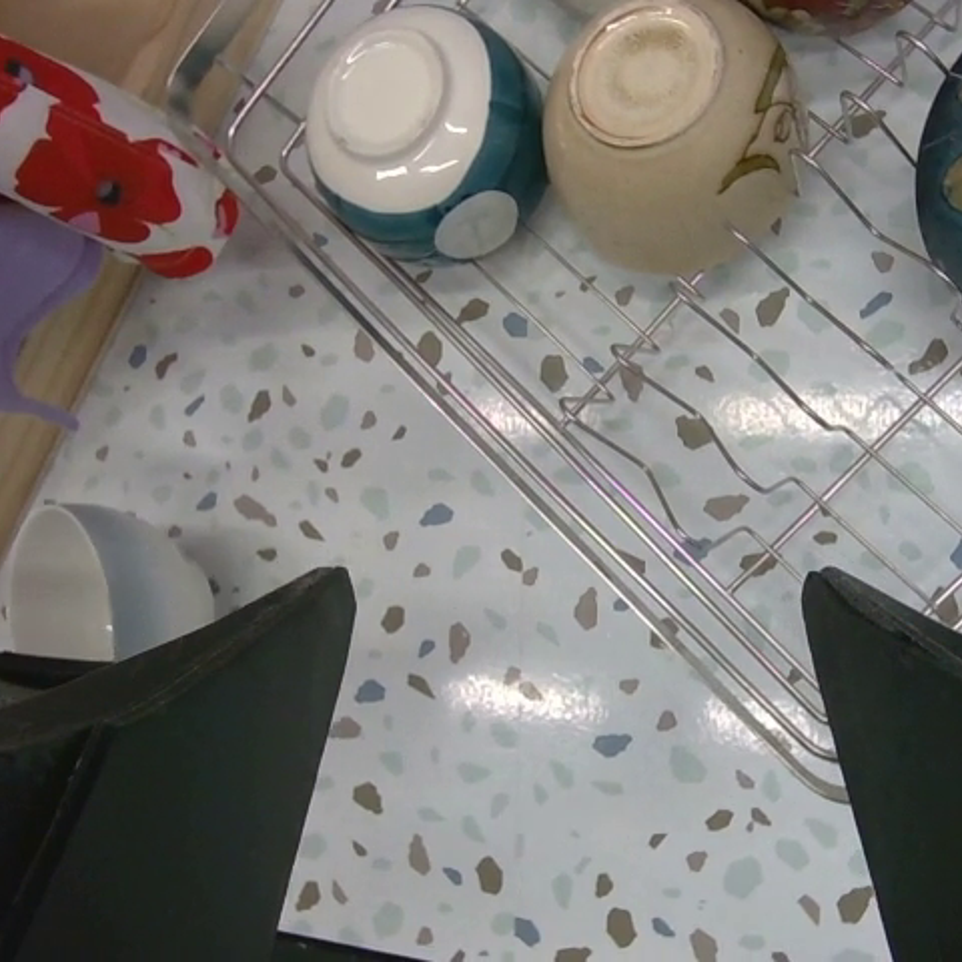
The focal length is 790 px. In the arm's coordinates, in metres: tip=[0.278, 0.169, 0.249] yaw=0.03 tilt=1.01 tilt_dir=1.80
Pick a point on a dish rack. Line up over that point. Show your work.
Dish rack: at (776, 415)
Going straight down, the gripper lands at: (732, 577)
Offset right in the picture ≈ 0.023 m
Offset up in the picture ≈ 0.074 m
Picture right, in the arm's axes = (cos(yaw), sin(yaw)) = (cos(0.03), sin(0.03)) = (1.000, 0.030)
Picture up, in the arm's axes = (-sin(yaw), cos(yaw)) = (-0.030, 1.000)
Move = offset right × picture right + offset up × picture up = 0.023 × (1.000, 0.030) + 0.074 × (-0.030, 1.000) = (0.021, 0.075) m
Goal = tip + move = (0.278, 0.169) + (0.021, 0.075) = (0.299, 0.244) m
Length of the move = √(0.021² + 0.075²) = 0.078 m
Lined up before the move (within 0.02 m)? 0.078 ≥ 0.02, so no
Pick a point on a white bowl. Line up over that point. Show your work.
White bowl: at (131, 592)
Going straight down, the gripper lands at: (732, 577)
Offset right in the picture ≈ -0.256 m
Offset up in the picture ≈ -0.006 m
Picture right, in the arm's axes = (cos(yaw), sin(yaw)) = (cos(0.03), sin(0.03)) = (1.000, 0.030)
Picture up, in the arm's axes = (-sin(yaw), cos(yaw)) = (-0.030, 1.000)
Move = offset right × picture right + offset up × picture up = -0.256 × (1.000, 0.030) + (-0.006) × (-0.030, 1.000) = (-0.256, -0.014) m
Goal = tip + move = (0.278, 0.169) + (-0.256, -0.014) = (0.022, 0.155) m
Length of the move = √((-0.256)² + (-0.014)²) = 0.256 m
Lined up before the move (within 0.02 m)? 0.256 ≥ 0.02, so no
